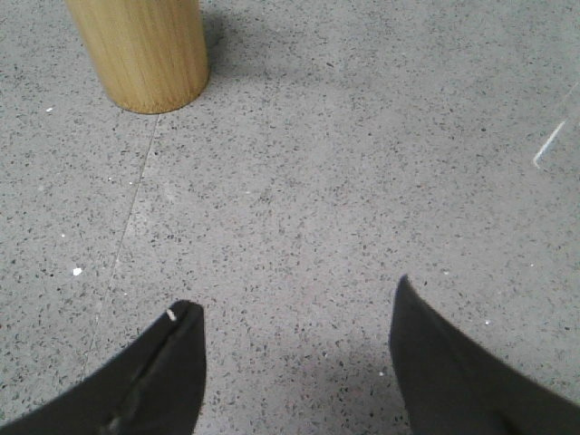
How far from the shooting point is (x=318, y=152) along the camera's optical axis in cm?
31.4

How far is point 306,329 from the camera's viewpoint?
0.827ft

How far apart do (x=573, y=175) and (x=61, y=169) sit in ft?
1.141

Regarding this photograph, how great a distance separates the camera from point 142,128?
32.1 cm

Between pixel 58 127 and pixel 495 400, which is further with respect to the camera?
pixel 58 127

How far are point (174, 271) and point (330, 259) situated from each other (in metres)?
0.094

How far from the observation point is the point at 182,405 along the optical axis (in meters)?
0.096

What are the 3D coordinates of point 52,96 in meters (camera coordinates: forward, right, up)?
(0.335, -0.175, 0.082)

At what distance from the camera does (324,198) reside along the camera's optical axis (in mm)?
295

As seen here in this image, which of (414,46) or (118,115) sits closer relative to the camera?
(118,115)

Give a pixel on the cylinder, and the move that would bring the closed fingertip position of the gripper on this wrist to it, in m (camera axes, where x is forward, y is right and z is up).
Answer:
(146, 50), offset (0.162, -0.090, 0.129)

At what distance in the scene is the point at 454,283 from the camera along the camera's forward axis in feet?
0.876

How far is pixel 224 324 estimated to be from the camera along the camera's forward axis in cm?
25.3

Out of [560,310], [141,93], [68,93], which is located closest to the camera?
[560,310]

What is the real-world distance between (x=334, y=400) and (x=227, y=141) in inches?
7.16

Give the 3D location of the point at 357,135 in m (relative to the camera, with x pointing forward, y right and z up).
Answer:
(0.323, 0.051, 0.052)

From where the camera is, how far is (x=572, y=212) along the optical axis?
0.293 metres

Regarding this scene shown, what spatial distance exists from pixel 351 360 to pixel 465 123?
0.194 m
